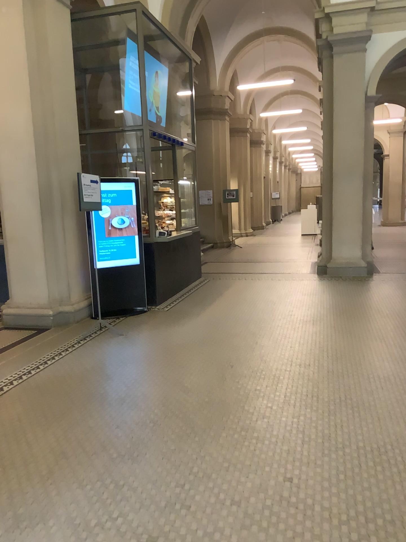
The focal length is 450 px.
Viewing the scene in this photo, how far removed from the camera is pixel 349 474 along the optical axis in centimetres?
240

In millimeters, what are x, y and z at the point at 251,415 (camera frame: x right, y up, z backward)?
(330, -1004, -3111)

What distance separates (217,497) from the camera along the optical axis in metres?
2.26

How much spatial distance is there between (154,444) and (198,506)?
64 cm

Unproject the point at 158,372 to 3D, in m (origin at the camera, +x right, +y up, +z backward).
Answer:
(-0.39, -0.90, -3.92)

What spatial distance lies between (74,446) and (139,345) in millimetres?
1930

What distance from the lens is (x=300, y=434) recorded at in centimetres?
283

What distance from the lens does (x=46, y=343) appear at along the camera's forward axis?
16.0ft

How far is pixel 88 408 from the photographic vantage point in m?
3.27

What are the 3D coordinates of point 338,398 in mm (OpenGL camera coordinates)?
(987, -943, -3305)

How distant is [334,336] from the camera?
4.64 m

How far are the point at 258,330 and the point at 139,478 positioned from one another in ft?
9.05

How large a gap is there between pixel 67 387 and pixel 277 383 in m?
1.70

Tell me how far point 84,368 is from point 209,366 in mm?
1129

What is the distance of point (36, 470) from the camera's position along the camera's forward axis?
2561 millimetres

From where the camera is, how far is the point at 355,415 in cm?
304

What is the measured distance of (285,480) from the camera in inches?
93.2
